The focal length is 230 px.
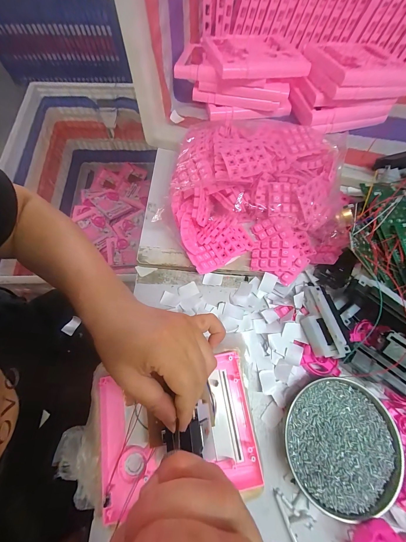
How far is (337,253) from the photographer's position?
12.61 inches

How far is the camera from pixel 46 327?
1.272 ft

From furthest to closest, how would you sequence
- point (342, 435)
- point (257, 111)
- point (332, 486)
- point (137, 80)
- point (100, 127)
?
point (100, 127) → point (257, 111) → point (137, 80) → point (342, 435) → point (332, 486)

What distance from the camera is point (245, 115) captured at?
44.5cm

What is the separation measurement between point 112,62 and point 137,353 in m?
1.829

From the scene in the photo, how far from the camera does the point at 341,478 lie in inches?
10.18

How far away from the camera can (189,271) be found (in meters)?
0.360

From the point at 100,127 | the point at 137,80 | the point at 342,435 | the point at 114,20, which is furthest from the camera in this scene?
the point at 114,20

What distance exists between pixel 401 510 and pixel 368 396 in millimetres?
120

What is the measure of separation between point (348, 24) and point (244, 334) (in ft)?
2.033

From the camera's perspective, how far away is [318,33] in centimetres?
46.2

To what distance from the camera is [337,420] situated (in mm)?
288

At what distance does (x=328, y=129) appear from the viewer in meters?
0.433

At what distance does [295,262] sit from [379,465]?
257 mm

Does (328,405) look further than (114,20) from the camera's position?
No

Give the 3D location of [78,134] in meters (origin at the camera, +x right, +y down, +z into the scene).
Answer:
(-0.586, -0.645, 1.075)

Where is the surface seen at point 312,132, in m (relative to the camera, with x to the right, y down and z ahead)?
(0.169, -0.214, 0.353)

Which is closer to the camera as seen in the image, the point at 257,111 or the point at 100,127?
the point at 257,111

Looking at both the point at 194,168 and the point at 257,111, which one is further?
the point at 257,111

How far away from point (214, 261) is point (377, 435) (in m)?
0.297

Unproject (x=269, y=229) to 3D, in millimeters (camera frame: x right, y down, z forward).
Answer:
(103, -65, 354)

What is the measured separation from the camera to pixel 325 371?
302 millimetres

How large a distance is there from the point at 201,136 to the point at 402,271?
35.5 centimetres
